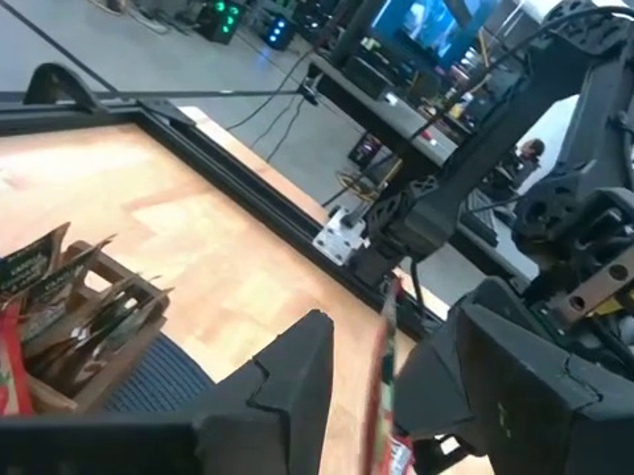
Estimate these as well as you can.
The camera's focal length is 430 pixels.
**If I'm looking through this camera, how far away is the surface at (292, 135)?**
376.5 centimeters.

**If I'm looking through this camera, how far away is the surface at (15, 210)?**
35.4 centimeters.

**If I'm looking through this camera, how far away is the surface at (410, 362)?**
16.6 centimeters.

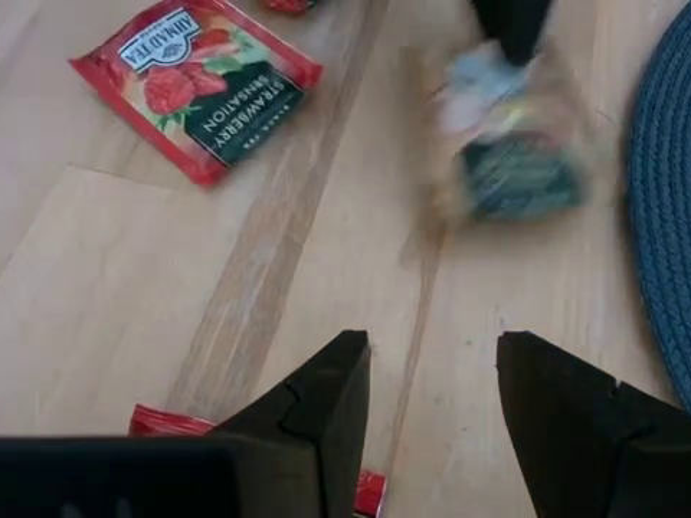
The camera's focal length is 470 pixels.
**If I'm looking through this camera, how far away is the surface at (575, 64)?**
19.3 centimeters.

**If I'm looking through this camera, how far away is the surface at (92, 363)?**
15.5 centimeters.

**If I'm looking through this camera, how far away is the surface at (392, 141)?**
18.1 centimeters.

